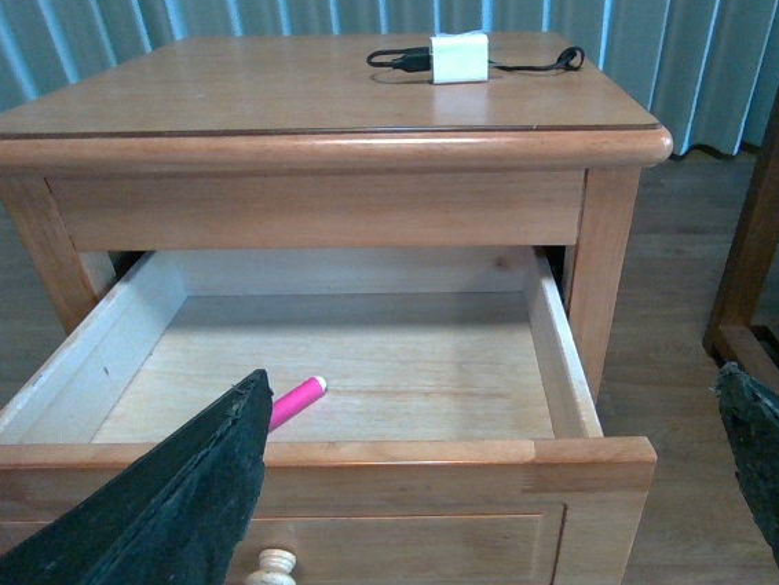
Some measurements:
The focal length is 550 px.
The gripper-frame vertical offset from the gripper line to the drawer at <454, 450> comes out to 12.9 centimetres down.
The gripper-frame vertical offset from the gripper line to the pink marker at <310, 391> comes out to 23.8 centimetres down.
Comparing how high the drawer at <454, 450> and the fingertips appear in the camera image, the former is lower.
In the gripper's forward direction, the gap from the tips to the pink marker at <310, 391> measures 24.8 centimetres.
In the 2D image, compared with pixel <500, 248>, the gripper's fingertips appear lower.
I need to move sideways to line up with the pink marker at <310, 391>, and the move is 11.3 centimetres to the left.
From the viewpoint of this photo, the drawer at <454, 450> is 24.9 centimetres away.
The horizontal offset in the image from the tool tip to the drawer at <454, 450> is 0.2 centimetres to the left.
